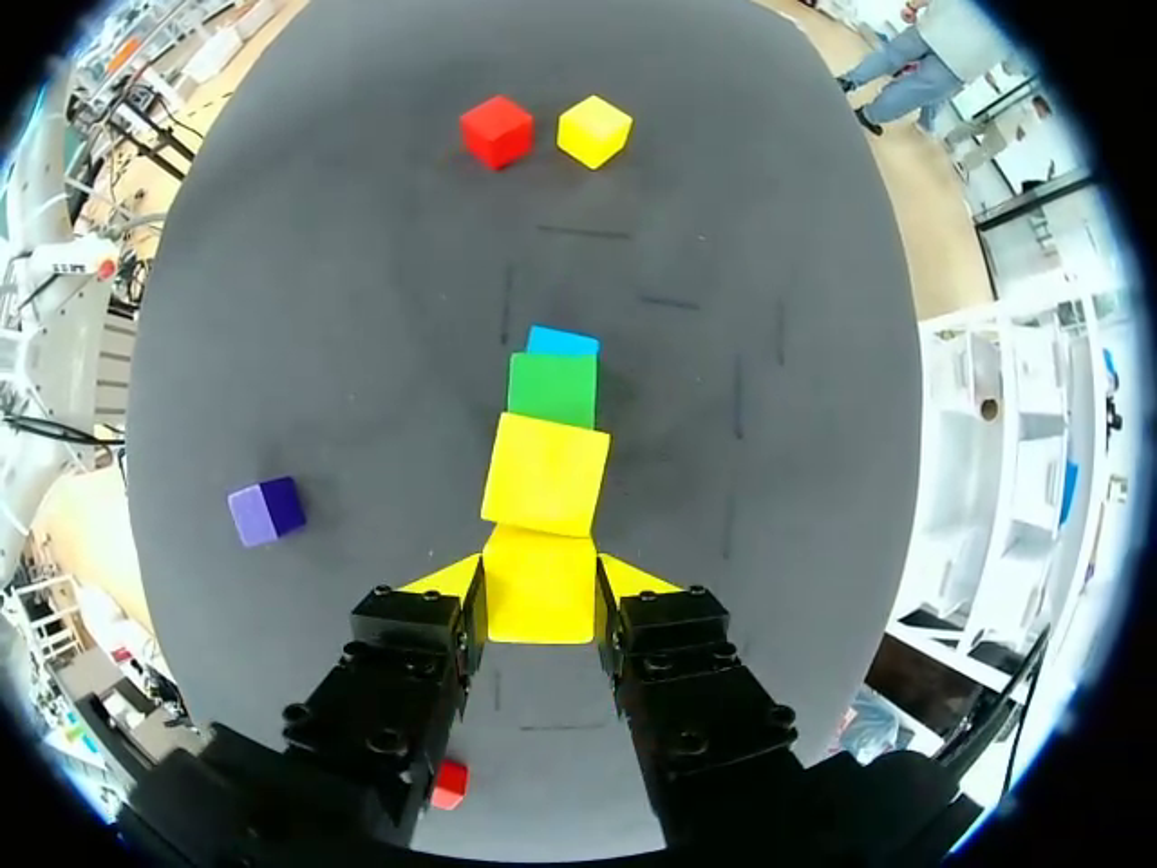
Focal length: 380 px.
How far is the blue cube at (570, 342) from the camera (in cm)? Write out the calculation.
Physical size ≈ 3.0 cm
Endpoints: (529, 338), (599, 345)
Apparent size = sqrt((599 - 529)^2 + (345 - 338)^2) = 70 px
Distance from the camera = focal length * physical size / apparent size = 380 * 3.0 / 70 = 16.3 cm
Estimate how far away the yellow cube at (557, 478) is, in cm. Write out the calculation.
Physical size ≈ 3.0 cm
Endpoints: (491, 465), (599, 487)
Apparent size = sqrt((599 - 491)^2 + (487 - 465)^2) = 110 px
Distance from the camera = focal length * physical size / apparent size = 380 * 3.0 / 110 = 10.4 cm
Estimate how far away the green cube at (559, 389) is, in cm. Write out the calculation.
Physical size ≈ 3.0 cm
Endpoints: (508, 388), (595, 391)
Apparent size = sqrt((595 - 508)^2 + (391 - 388)^2) = 87 px
Distance from the camera = focal length * physical size / apparent size = 380 * 3.0 / 87 = 13.1 cm
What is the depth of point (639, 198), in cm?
19.3
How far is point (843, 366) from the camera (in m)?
0.202
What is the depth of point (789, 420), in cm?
19.8
